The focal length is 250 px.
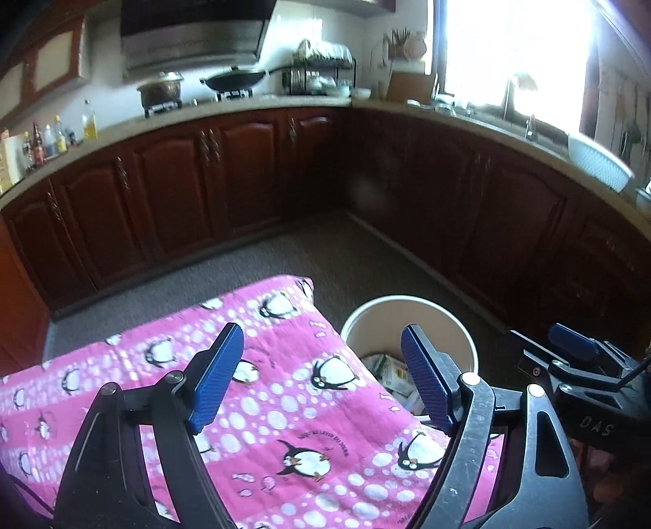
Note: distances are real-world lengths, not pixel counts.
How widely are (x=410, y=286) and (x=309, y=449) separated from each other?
1.068 meters

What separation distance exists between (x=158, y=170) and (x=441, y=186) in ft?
4.076

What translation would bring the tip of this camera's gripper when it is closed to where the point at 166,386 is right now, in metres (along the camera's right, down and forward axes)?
(-0.056, 0.008, -0.061)

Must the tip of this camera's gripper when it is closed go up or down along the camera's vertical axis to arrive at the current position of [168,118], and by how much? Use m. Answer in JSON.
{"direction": "up", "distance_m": 0.649}

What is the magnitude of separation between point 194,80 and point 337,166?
108.2 cm

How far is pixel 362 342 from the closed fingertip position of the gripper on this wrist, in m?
0.439

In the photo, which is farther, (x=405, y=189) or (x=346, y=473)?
(x=405, y=189)

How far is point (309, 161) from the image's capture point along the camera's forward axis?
1.299 m

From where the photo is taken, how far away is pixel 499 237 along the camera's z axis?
0.813 meters

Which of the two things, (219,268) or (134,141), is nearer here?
(134,141)

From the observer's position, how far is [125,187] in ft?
2.638

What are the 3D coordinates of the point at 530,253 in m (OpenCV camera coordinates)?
(0.787, -0.050, 0.707)

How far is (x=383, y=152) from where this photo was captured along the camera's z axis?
46.35 inches

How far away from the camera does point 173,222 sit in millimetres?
1046

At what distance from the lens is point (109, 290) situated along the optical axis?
0.972 meters

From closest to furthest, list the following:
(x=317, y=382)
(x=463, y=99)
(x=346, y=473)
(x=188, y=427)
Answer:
(x=188, y=427) < (x=346, y=473) < (x=317, y=382) < (x=463, y=99)

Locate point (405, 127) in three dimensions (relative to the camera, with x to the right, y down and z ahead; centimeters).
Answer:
(38.9, -64.9, 99.8)

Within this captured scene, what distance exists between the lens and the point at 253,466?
192 millimetres

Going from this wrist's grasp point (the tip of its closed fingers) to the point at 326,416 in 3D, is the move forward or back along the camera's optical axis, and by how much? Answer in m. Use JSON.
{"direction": "forward", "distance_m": 0.112}

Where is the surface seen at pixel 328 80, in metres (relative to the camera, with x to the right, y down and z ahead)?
(0.041, -1.270, 1.371)

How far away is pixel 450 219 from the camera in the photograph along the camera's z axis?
99.6 cm

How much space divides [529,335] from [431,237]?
67.0 cm

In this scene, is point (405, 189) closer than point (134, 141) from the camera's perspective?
No

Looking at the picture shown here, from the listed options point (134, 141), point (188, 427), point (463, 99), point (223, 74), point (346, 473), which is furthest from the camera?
point (463, 99)

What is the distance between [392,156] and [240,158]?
0.744m

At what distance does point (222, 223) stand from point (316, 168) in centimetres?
60.1

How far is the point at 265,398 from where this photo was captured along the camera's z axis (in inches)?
10.16
